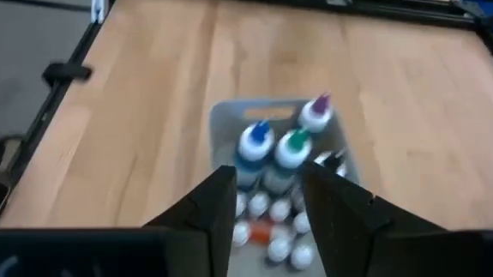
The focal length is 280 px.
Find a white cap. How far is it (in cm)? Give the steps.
Pixel: (303, 251)
Endpoints: (291, 257), (313, 257)
Size in the image = 313 - 291 = 22 px
Real size: about 2.2 cm
Distance = focal length * real size / size in the image = 280 * 2.2 / 22 = 28.0 cm
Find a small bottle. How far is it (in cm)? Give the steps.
Pixel: (316, 112)
Endpoints: (304, 104), (329, 119)
Size in the image = sqrt((329 - 304)^2 + (119 - 104)^2) = 29 px
Real size: about 2.8 cm
Distance = focal length * real size / size in the image = 280 * 2.8 / 29 = 27.0 cm
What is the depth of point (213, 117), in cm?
30.0
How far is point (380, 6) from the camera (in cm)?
55.1
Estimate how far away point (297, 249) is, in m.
0.279
